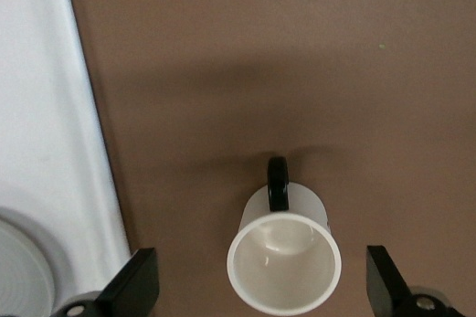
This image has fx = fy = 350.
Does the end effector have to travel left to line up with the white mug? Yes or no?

No

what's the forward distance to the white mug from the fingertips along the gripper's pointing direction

~19.4 centimeters

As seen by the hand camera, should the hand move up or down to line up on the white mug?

Down

